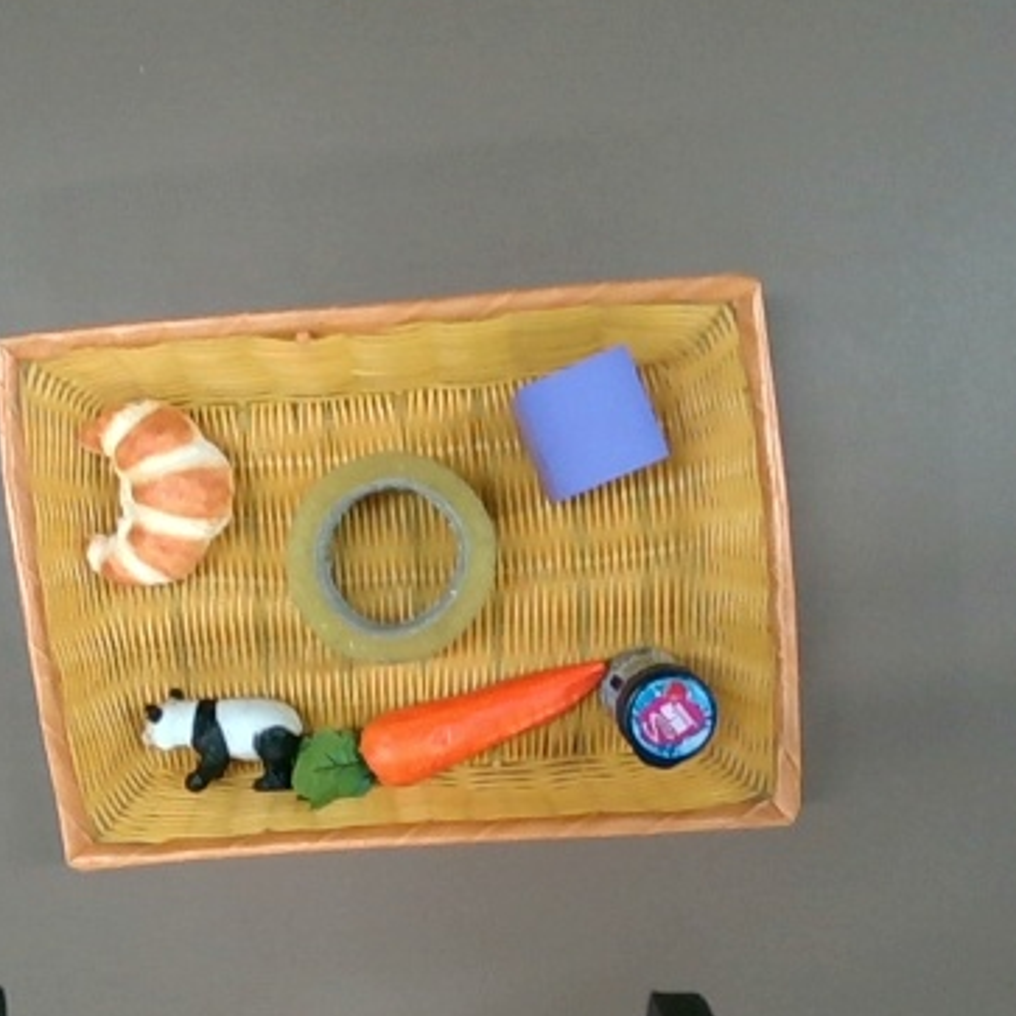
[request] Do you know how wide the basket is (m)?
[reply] around 0.280 metres
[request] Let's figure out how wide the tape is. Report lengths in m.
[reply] around 0.111 metres
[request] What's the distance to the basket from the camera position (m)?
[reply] around 0.613 metres
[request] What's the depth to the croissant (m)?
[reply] around 0.575 metres
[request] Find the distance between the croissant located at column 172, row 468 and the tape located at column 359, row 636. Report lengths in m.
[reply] around 0.133 metres
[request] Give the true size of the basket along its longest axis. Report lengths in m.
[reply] around 0.399 metres
